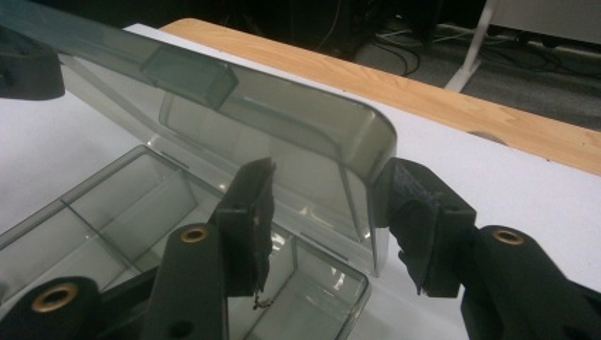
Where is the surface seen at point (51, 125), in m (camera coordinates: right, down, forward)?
(-0.268, -0.048, 0.330)

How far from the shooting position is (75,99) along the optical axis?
1.188 feet

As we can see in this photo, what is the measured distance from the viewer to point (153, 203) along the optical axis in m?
0.207

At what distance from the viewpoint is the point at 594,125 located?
3.968ft

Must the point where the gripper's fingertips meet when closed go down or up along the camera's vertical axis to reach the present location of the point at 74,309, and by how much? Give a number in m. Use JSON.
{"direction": "down", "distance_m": 0.017}

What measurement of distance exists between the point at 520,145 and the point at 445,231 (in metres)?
0.299

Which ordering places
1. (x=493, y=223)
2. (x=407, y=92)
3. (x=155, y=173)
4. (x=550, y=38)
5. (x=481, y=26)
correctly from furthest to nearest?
(x=550, y=38), (x=481, y=26), (x=407, y=92), (x=155, y=173), (x=493, y=223)

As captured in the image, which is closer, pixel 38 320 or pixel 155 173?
pixel 38 320

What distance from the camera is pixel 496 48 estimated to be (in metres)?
1.640

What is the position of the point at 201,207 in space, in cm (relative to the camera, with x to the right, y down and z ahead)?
(-7.7, 3.0, 24.1)

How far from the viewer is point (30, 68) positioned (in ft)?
0.452

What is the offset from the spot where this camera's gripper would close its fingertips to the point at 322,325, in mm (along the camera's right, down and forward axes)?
(4, 84, 67)

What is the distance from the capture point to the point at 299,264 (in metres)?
0.194

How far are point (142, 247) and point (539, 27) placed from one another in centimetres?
159.4

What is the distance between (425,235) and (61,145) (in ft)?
1.168

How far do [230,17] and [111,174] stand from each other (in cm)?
140.5

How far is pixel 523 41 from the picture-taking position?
1630mm

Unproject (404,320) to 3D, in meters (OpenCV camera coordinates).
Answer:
(0.061, 0.089, 0.180)

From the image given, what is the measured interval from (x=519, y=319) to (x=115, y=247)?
8.25 inches

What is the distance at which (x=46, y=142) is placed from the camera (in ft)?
1.016

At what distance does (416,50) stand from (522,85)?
1.811 ft

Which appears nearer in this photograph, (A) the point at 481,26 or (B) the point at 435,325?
(B) the point at 435,325

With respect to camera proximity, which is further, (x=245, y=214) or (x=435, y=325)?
(x=435, y=325)

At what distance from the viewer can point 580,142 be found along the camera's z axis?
30.0 cm

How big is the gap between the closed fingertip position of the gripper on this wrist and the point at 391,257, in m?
0.121

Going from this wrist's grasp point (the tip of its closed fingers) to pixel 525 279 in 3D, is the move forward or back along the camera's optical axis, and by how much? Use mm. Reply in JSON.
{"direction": "back", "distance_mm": 57}

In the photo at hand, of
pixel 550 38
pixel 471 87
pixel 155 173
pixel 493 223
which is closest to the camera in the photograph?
pixel 493 223
